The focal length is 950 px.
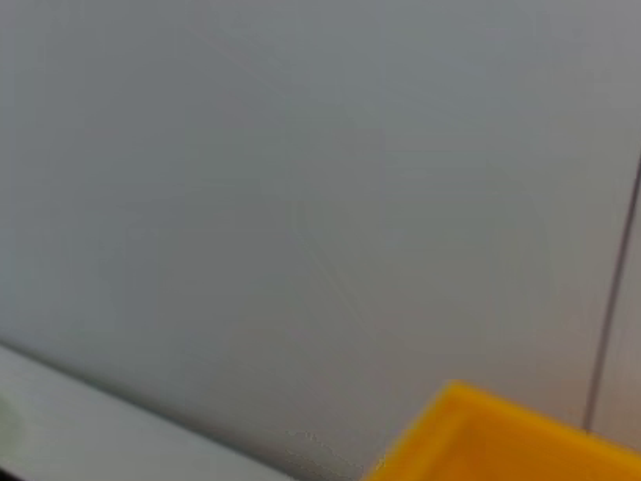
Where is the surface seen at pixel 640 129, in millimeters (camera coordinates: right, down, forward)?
(112, -39, 325)

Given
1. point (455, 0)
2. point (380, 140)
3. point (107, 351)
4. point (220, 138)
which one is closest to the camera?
point (455, 0)

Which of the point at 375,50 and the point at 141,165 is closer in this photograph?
the point at 375,50

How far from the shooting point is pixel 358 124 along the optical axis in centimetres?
38.3

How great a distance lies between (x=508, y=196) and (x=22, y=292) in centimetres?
29.6

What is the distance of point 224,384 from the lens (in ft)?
1.569

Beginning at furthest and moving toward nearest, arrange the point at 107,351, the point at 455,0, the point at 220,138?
the point at 107,351, the point at 220,138, the point at 455,0

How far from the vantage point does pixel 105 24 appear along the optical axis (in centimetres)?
43.2

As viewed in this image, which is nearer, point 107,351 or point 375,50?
point 375,50

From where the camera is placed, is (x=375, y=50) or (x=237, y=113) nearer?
(x=375, y=50)

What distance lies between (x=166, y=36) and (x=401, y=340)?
167mm

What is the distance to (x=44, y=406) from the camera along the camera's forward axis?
52.2 cm

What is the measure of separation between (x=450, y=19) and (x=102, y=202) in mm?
211

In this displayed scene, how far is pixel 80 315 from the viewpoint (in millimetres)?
518

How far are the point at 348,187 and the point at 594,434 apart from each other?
0.468 ft

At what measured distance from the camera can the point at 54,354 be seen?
1.779 ft

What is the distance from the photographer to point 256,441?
483 mm

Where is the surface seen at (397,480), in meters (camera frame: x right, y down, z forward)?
(0.026, 0.082, 0.327)

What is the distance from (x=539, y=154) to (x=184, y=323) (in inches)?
8.30

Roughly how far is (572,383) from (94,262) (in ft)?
0.822

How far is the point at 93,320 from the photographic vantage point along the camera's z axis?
513 mm

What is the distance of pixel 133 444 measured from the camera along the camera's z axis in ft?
1.636

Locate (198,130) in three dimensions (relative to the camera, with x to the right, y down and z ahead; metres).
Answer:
(-0.054, -0.049, 0.427)
